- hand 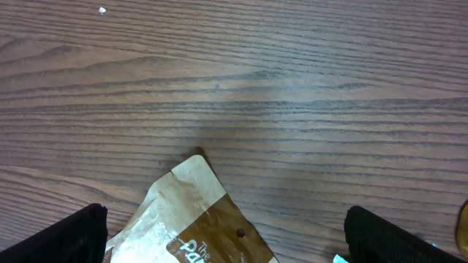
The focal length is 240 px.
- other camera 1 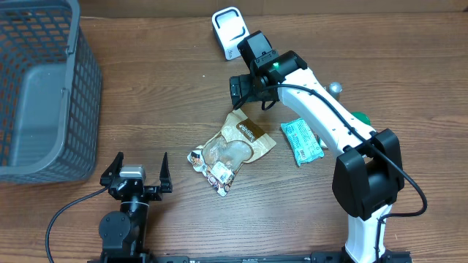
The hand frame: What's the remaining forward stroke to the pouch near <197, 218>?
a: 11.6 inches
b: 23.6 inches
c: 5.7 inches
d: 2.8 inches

d

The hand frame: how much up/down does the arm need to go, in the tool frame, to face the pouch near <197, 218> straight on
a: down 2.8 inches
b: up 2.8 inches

a

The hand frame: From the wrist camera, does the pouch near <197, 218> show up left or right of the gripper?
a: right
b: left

b

